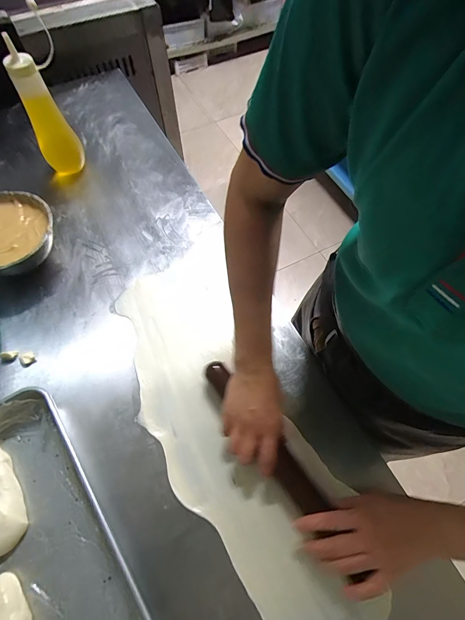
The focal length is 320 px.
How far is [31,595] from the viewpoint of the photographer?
0.377m

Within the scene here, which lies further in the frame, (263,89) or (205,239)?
(205,239)

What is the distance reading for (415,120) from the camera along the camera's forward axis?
7.17 inches

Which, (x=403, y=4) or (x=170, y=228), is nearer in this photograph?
(x=403, y=4)

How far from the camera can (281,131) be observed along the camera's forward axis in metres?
0.280

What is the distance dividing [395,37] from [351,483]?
1.796 feet

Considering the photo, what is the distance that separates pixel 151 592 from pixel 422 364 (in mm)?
399

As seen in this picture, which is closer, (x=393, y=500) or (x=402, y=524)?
(x=402, y=524)

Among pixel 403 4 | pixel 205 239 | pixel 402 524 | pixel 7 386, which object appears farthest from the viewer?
pixel 205 239

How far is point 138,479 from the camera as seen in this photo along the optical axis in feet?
1.399

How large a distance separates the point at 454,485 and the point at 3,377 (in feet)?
5.046

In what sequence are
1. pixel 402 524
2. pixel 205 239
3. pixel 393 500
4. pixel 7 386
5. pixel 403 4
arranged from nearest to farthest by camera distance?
1. pixel 403 4
2. pixel 402 524
3. pixel 393 500
4. pixel 7 386
5. pixel 205 239

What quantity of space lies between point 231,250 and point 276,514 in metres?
0.351

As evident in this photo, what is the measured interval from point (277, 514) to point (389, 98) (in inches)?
17.93

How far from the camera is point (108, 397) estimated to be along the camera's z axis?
0.495 meters

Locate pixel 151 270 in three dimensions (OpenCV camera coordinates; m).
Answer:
(-0.149, -0.071, 0.593)

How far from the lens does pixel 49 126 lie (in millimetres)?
638

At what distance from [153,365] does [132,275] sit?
0.182 metres

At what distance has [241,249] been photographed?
0.385 metres

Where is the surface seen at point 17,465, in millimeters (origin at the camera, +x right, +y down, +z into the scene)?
(-302, 220, 441)

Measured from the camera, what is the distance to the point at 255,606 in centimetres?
37.2

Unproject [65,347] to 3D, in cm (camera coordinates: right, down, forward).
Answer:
(-27.7, 6.5, 53.1)

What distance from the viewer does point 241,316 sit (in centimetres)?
41.1
